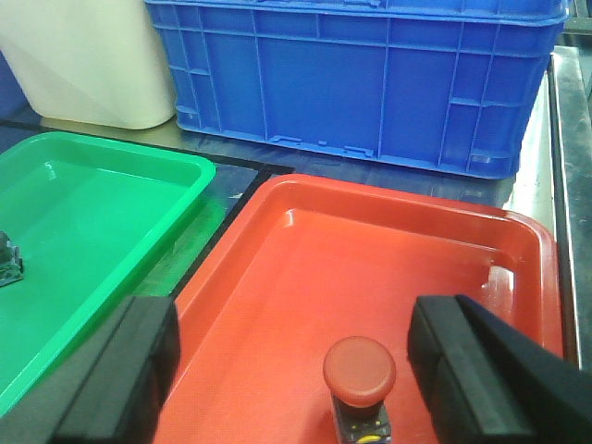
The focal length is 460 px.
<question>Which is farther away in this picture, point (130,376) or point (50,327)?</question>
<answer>point (50,327)</answer>
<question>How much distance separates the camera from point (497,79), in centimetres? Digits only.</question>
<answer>41.4</answer>
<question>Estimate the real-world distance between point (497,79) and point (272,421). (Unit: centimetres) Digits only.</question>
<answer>34.1</answer>
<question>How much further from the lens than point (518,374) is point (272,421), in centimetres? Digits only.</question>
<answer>21.6</answer>
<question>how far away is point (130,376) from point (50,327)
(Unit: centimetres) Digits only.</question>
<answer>33.6</answer>
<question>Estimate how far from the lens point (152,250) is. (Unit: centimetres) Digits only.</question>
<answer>39.2</answer>
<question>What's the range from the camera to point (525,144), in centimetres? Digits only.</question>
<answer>51.5</answer>
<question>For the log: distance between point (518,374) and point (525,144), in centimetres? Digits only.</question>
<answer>49.7</answer>
